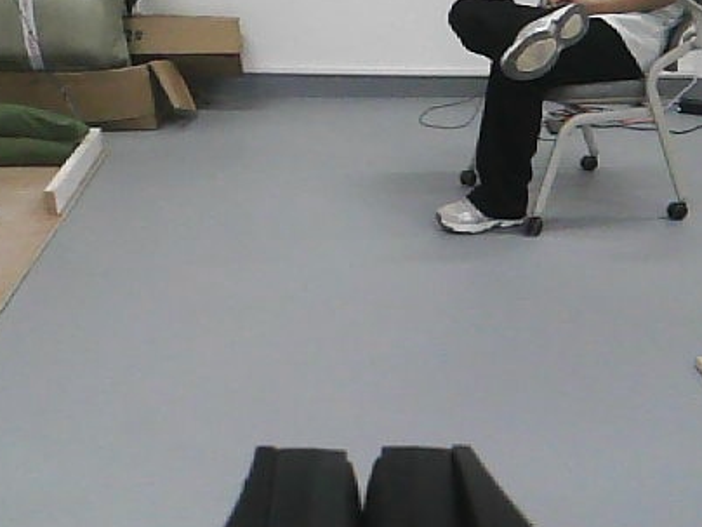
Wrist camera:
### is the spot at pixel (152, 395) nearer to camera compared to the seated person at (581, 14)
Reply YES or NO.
YES

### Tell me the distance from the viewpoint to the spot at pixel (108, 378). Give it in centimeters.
181 cm

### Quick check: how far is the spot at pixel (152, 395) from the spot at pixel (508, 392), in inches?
29 in

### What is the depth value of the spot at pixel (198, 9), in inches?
150 in

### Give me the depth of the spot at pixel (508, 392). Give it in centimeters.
179 cm

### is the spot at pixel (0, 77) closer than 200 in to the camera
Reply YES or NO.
YES

